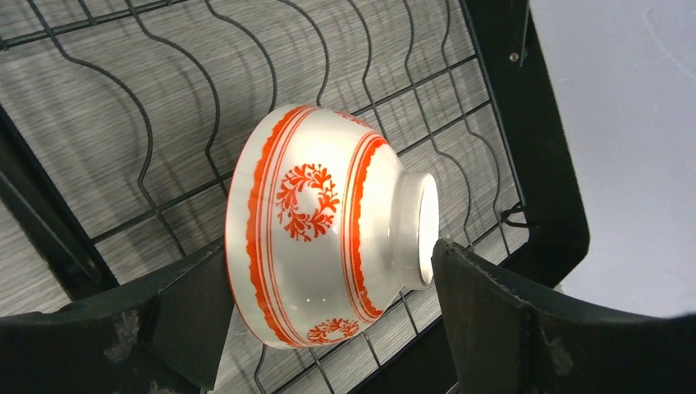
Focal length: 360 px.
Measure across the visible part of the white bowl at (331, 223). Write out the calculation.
Real span ≈ 8.7 cm
Edges: (331, 111), (331, 342)
Apparent span = 342 - 111 = 231 px
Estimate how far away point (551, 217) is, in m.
0.277
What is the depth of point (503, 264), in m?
0.288
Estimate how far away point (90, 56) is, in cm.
17.9
